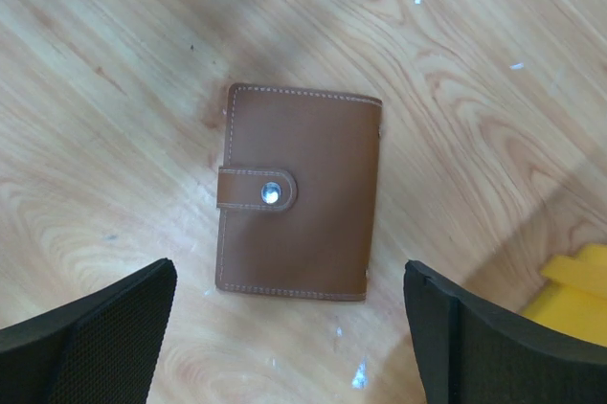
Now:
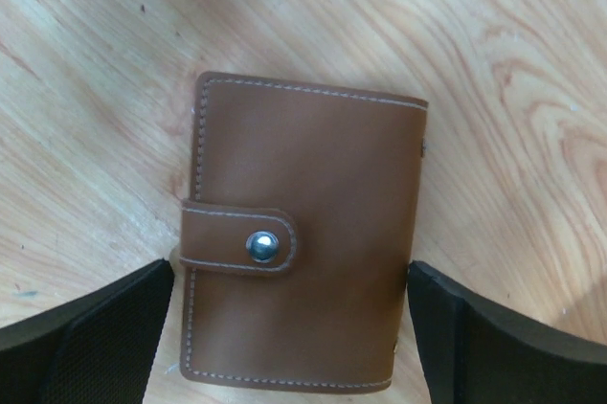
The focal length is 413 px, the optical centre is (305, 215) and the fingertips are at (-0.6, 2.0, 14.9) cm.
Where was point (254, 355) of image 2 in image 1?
[267, 271]
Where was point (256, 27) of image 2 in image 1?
[264, 57]
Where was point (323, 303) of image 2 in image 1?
[312, 231]
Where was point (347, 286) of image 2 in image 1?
[328, 221]
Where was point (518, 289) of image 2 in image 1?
[458, 234]
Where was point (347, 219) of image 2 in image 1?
[326, 175]
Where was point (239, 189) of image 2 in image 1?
[256, 156]
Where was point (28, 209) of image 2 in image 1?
[114, 179]
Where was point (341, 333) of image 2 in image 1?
[326, 253]
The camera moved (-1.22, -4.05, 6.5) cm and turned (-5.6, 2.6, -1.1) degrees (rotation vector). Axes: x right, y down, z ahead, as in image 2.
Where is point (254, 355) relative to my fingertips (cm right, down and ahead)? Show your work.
In image 1: (267, 271)
Lens distortion: small
Without the rotation = (267, 271) rotated by (5.6, -2.6, 1.1) degrees = (248, 230)
Disparity in y = 230 − 355 = -125 px
Pixels from centre = 230 − 215 = 15 px
Depth = (focal length × move down − pixels from centre × move ahead) ÷ disparity = (413 × (-4.05) − 15 × 6.5) ÷ (-125) = (-1672.65 − 97.5) ÷ (-125) = -1770.15 ÷ (-125) = 14.2 cm
Right of the camera = (x − centre x) × depth ÷ focal length = (254 − 305) × 14.2 ÷ 413 = -1.8 cm
Down from the camera = (y − centre y) × depth ÷ focal length = (355 − 215) × 14.2 ÷ 413 = 4.8 cm
From the fingertips = (right, down, depth) − fingertips = (-1.8, 4.8, 14.2) − (-0.6, 2.0, 14.9) = (-1.2, 2.8, -0.7) cm
Would the fingertips close on that exact spot? maybe
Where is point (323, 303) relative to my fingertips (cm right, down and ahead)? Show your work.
In image 1: (312, 231)
Lens distortion: small
Without the rotation = (312, 231) rotated by (5.6, -2.6, 1.1) degrees = (293, 191)
Disparity in y = 191 − 303 = -112 px
Pixels from centre = 191 − 215 = -24 px
Depth = (focal length × move down − pixels from centre × move ahead) ÷ disparity = (413 × (-4.05) − (-24) × 6.5) ÷ (-112) = (-1672.65 − (-156)) ÷ (-112) = -1516.65 ÷ (-112) = 13.5 cm
Right of the camera = (x − centre x) × depth ÷ focal length = (323 − 305) × 13.5 ÷ 413 = 0.6 cm
Down from the camera = (y − centre y) × depth ÷ focal length = (303 − 215) × 13.5 ÷ 413 = 2.9 cm
From the fingertips = (right, down, depth) − fingertips = (0.6, 2.9, 13.5) − (-0.6, 2.0, 14.9) = (1.2, 0.9, -1.4) cm
Would the fingertips close on that exact spot? yes
